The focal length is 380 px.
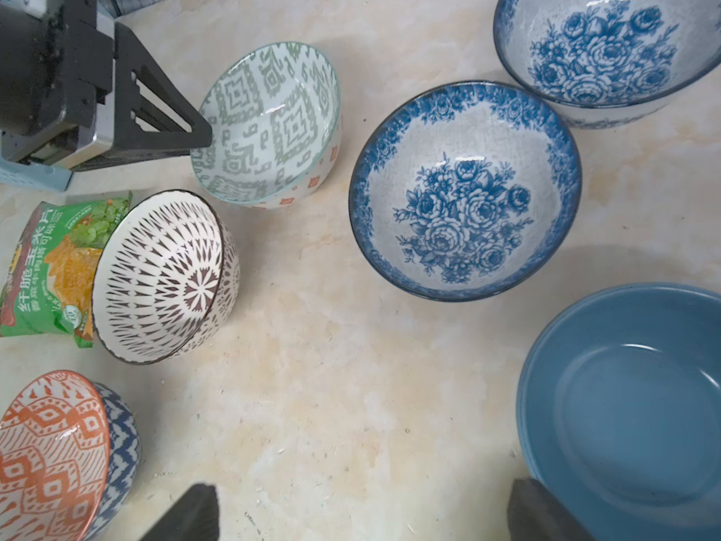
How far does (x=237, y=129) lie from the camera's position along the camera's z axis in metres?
0.30

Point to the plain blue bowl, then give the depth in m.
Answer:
(687, 429), 0.183 m

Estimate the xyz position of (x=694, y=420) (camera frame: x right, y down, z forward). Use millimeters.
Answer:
(160, 67, 182)

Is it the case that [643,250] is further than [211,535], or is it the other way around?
[643,250]

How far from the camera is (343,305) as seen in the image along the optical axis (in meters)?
0.26

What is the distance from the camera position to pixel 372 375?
24.5 cm

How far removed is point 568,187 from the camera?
0.19 metres

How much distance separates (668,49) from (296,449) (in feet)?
1.07

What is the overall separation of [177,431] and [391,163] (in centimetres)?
24.0

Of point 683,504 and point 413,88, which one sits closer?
point 683,504

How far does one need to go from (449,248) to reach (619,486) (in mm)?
143

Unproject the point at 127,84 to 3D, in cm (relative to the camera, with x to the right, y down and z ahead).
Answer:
(-12.9, -9.6, 20.8)

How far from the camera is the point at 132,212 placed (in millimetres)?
259

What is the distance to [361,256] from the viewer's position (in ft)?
0.88

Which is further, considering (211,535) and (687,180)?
(687,180)

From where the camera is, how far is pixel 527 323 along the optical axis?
224 mm

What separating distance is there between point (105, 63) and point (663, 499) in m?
0.34

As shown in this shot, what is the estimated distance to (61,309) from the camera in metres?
0.30
